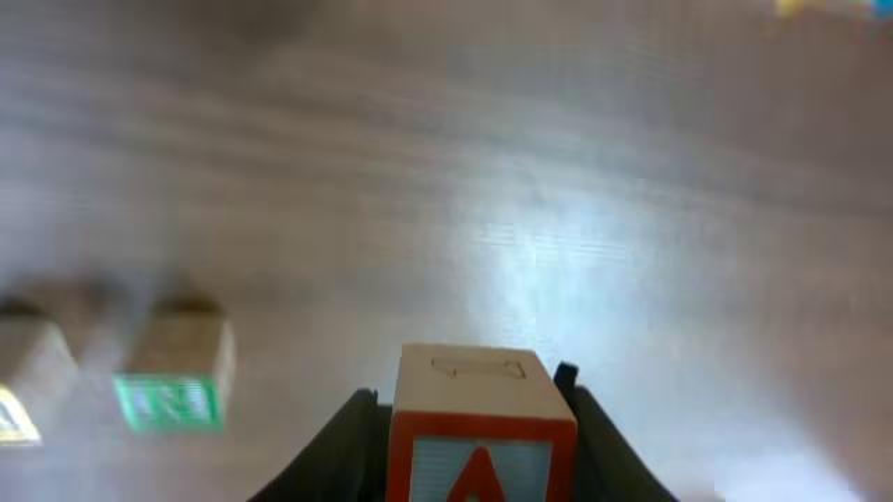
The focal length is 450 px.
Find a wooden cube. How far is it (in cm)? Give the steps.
Position in the image: (482, 423)
Opposite edges: (392, 423), (575, 423)
Apparent size = 575 - 392 = 183 px
Actual size ≈ 2.9 cm
Distance = focal length * actual size / apparent size = 450 * 2.9 / 183 = 7.1 cm
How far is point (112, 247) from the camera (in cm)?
15.0
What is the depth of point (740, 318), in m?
0.24
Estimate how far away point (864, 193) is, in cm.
19.8
